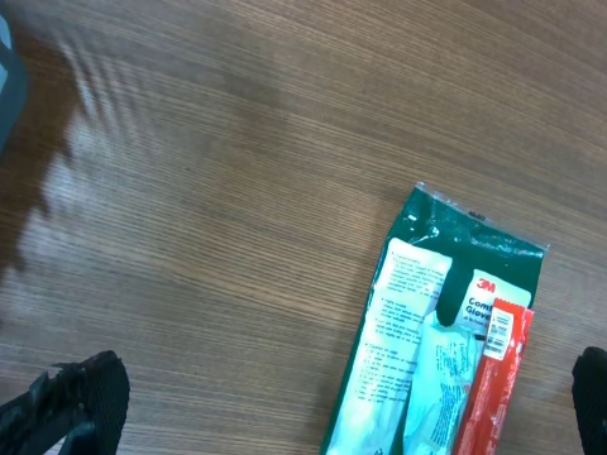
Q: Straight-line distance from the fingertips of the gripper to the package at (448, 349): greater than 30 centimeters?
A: nope
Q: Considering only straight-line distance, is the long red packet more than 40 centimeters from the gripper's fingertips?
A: nope
